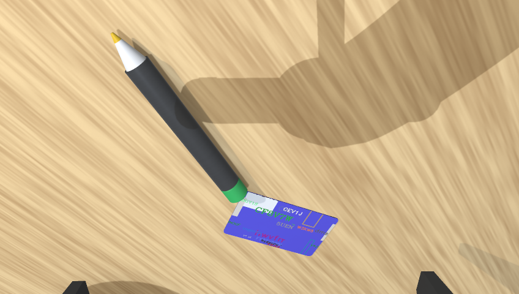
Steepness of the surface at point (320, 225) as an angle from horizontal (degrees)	0
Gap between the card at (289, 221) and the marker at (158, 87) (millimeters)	5
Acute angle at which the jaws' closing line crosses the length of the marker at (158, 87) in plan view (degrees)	62
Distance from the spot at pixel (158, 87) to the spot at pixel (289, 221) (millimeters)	161
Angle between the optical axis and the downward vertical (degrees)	37
